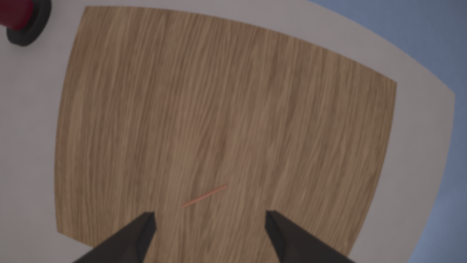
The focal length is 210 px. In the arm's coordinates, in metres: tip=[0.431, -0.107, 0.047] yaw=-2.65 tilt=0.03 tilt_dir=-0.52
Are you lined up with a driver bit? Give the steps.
Driver bit: pixel (204, 196)
Going straight down, the gripper lands at: (211, 174)
Gap right in the image ≈ -0.007 m
Gap up in the image ≈ -0.024 m
Image right, in the arm's axes = (cos(yaw), sin(yaw)) = (cos(-2.65), sin(-2.65)) = (-0.882, -0.472)
Image up, in the arm's axes = (-sin(yaw), cos(yaw)) = (0.472, -0.882)
Move = gap right × image right + gap up × image up = -0.007 × (-0.882, -0.472) + (-0.024) × (0.472, -0.882) = (-0.005, 0.024) m
Goal = tip + move = (0.431, -0.107) + (-0.005, 0.024) = (0.426, -0.083) m
Length of the move = √((-0.005)² + 0.024²) = 0.025 m
Lined up (within 0.02 m)? 0.025 ≥ 0.02, so no
